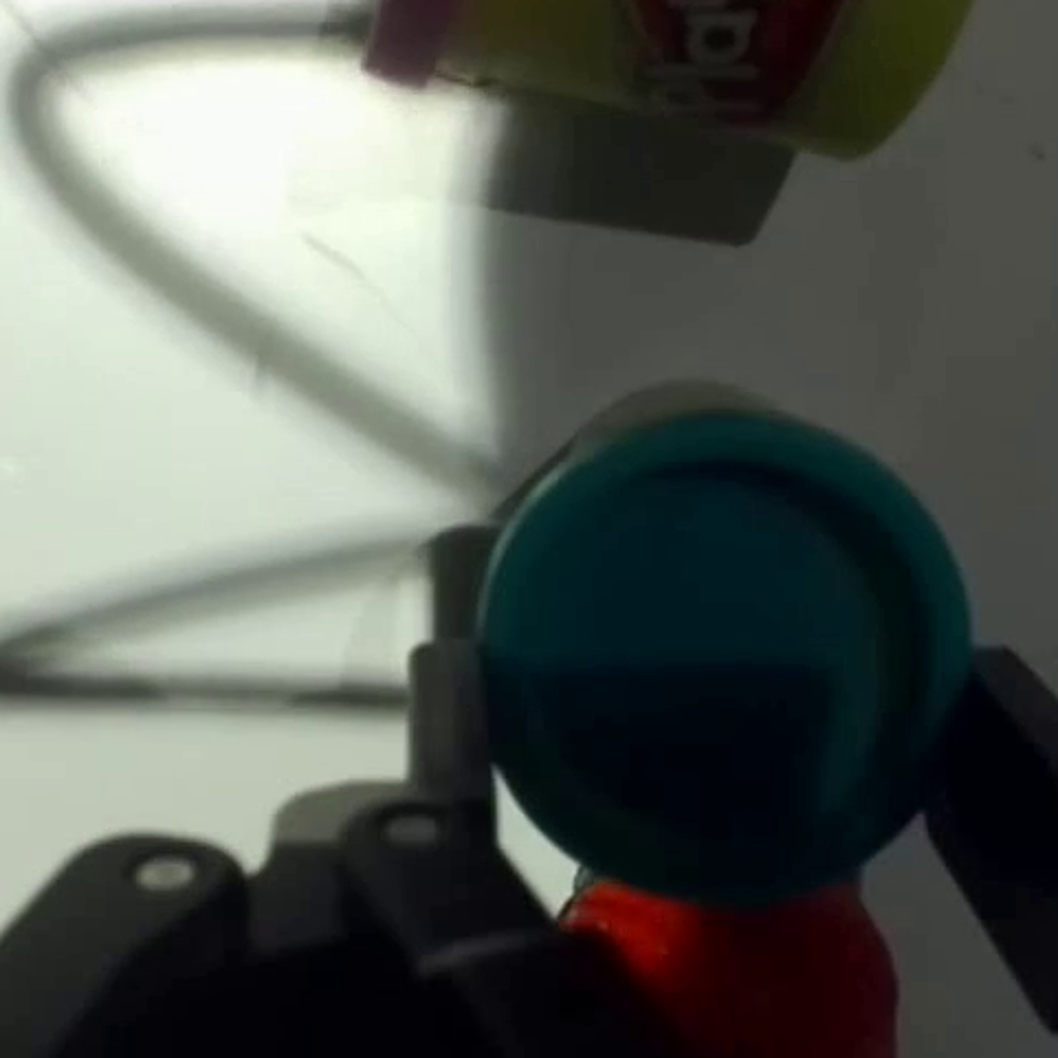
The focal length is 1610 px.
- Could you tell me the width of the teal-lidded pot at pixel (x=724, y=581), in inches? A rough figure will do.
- I'd say 2 in.
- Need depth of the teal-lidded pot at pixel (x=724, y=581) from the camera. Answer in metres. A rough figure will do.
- That's 0.16 m.
